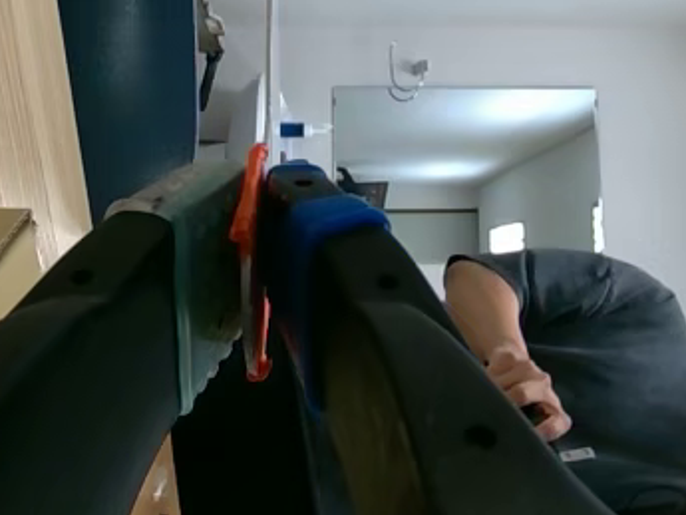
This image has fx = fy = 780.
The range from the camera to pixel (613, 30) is 100.7 inches.
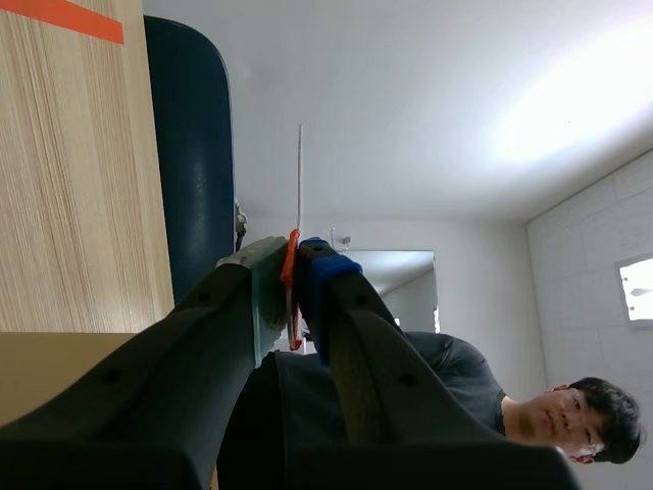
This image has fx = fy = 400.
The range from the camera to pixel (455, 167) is 77.0 inches.
